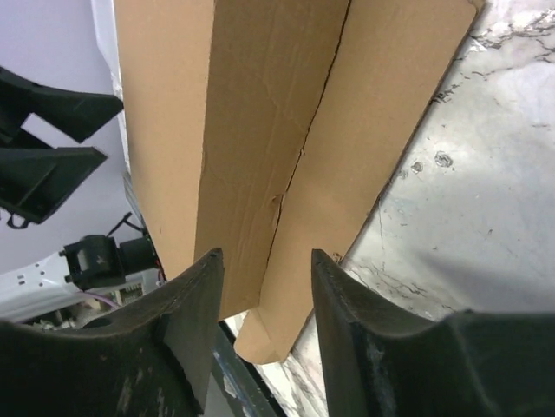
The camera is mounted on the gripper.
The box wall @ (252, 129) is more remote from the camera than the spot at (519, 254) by 53 millimetres.
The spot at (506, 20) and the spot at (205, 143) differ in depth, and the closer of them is the spot at (506, 20).
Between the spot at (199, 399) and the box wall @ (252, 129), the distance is 117 millimetres.
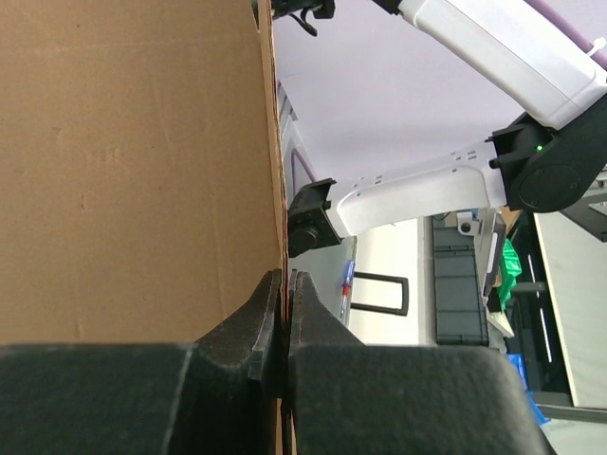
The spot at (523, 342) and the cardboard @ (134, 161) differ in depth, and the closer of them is the cardboard @ (134, 161).
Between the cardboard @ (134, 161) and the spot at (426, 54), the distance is 588 millimetres.
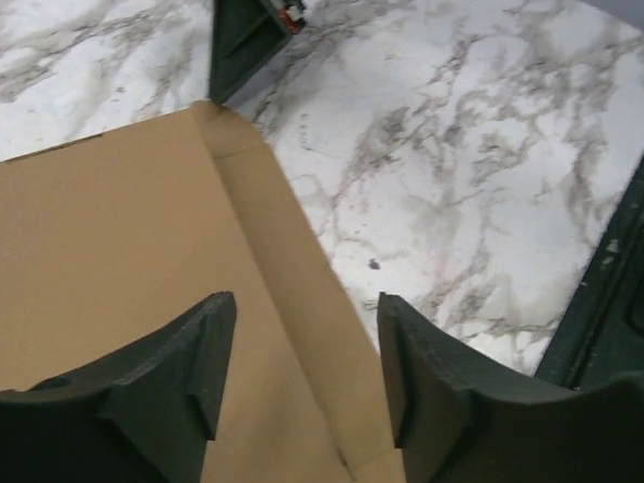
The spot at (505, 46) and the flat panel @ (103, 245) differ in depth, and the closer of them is the flat panel @ (103, 245).
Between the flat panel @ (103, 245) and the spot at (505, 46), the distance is 448 millimetres.
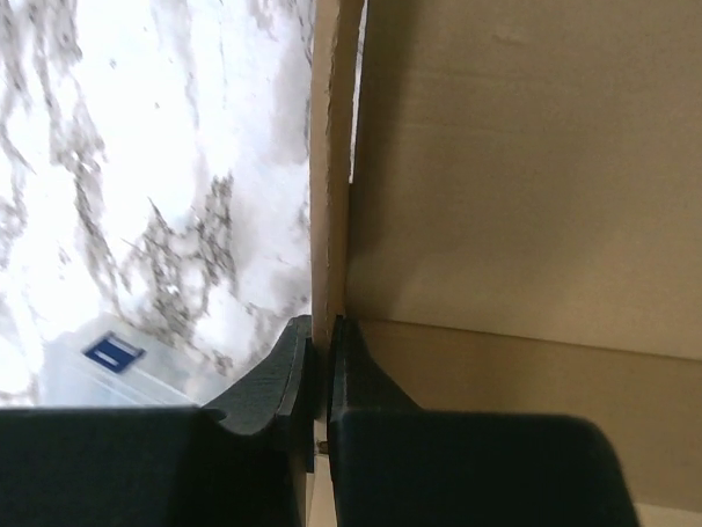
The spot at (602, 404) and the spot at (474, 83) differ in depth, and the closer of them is the spot at (474, 83).
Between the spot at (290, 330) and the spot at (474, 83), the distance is 93 millimetres.
